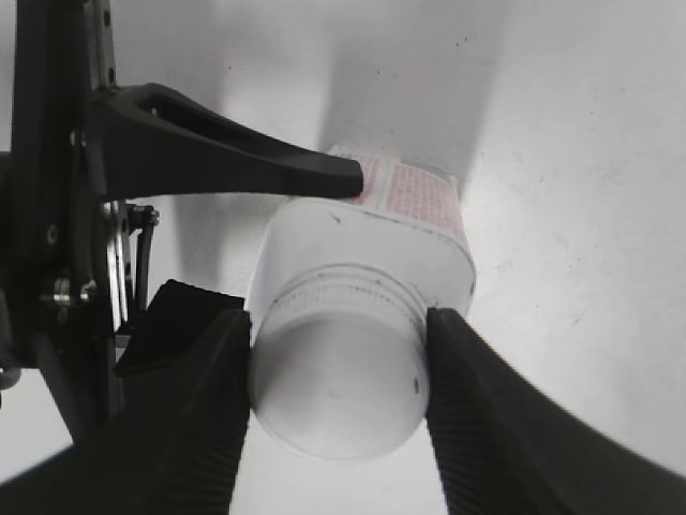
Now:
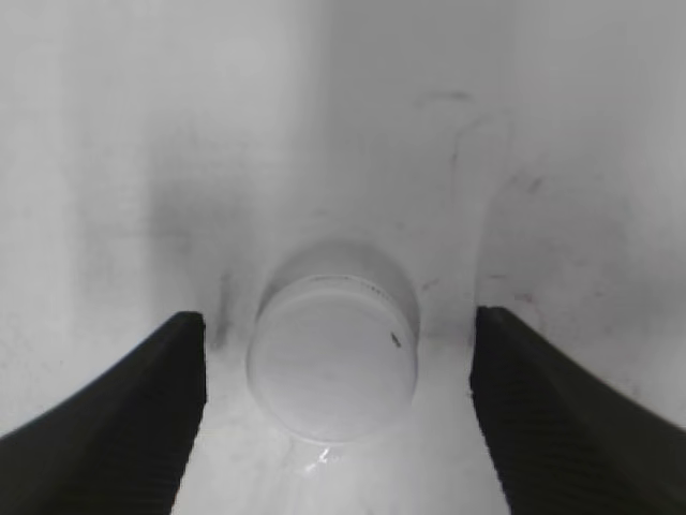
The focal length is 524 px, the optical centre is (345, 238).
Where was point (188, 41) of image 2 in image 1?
out of view
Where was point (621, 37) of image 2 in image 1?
out of view
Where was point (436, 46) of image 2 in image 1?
out of view
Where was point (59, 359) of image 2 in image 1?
[642, 249]
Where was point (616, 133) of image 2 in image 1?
out of view
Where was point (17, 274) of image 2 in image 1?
[642, 196]
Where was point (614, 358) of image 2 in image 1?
out of view
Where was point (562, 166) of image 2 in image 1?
out of view
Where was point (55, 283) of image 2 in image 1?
[663, 205]
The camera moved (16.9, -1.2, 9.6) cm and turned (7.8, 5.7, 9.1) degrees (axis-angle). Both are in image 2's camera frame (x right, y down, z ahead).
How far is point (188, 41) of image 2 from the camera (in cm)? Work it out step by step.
Same point in image 1: out of view, so can't triangulate
Depth ~ 10.9 cm
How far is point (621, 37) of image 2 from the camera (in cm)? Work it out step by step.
Same point in image 1: out of view, so can't triangulate
Depth ~ 10.7 cm
